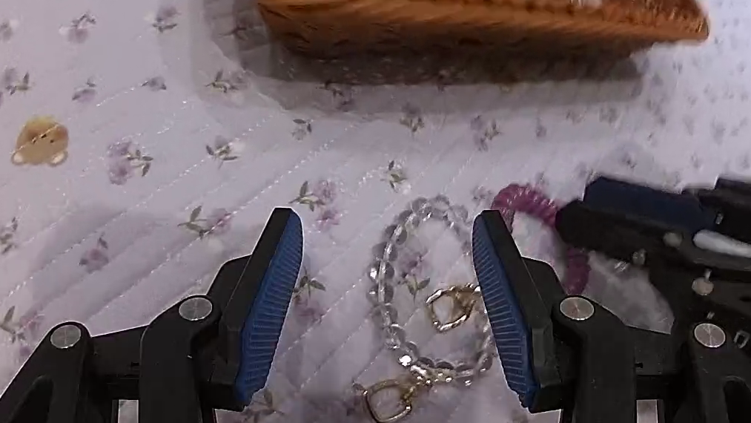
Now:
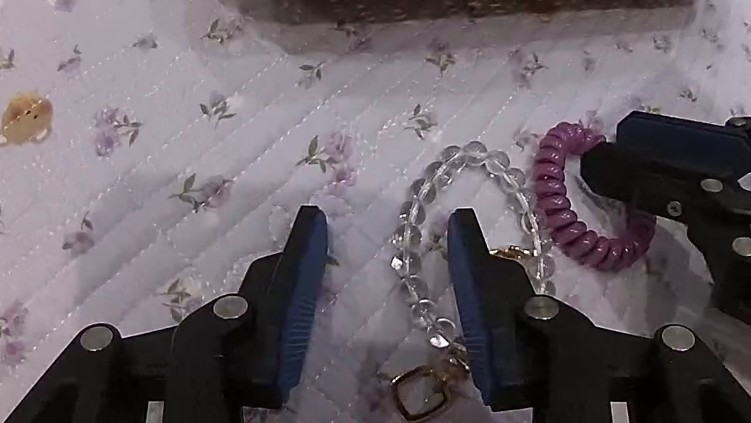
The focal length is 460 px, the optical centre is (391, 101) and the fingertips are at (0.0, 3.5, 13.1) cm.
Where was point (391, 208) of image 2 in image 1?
[368, 246]
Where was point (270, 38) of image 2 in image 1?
[268, 92]
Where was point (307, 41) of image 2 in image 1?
[299, 98]
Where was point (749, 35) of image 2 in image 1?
[691, 108]
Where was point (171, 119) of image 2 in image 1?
[180, 156]
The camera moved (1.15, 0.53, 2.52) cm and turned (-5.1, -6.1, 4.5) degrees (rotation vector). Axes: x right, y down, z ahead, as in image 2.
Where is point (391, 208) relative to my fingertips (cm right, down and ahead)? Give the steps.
Match in image 1: (368, 246)
Lens distortion: small
Corrected for the turn = (368, 246) rotated by (5.1, 6.1, -4.5) degrees = (427, 202)
Shift in x = 427 − 391 = 36 px
Pixels from centre = 427 − 391 = 36 px
Depth = (focal length × move right − pixels from centre × move ahead) / shift = (460 × 1.15 − 36 × 2.52) / 36 = (529 − 90.72) / 36 = 438.28 / 36 = 12.2 cm
Right of the camera = (x − centre x) × depth / focal length = (391 − 391) × 12.2 / 460 = 0.0 cm
Down from the camera = (y − centre y) × depth / focal length = (208 − 101) × 12.2 / 460 = 2.8 cm
From the fingertips = (right, down, depth) − fingertips = (0.0, 2.8, 12.2) − (0.0, 3.5, 13.1) = (0.0, -0.7, -0.9) cm
Would closing now pinch that exact spot? yes
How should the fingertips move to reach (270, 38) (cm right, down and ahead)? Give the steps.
Match in image 1: (268, 92)
Lens distortion: small
Corrected for the turn = (268, 92) rotated by (5.1, 6.1, -4.5) degrees = (317, 59)
Shift in x = 317 − 270 = 47 px
Pixels from centre = 317 − 391 = -74 px
Depth = (focal length × move right − pixels from centre × move ahead) / shift = (460 × 1.15 − (-74) × 2.52) / 47 = (529 − (-186.48)) / 47 = 715.48 / 47 = 15.2 cm
Right of the camera ≈ -4.1 cm
Down from the camera ≈ -2.2 cm
From the fingertips = (right, down, depth) − fingertips = (-4.1, -2.2, 15.2) − (0.0, 3.5, 13.1) = (-4.1, -5.7, 2.1) cm
Would closing now pinch that exact spot? no
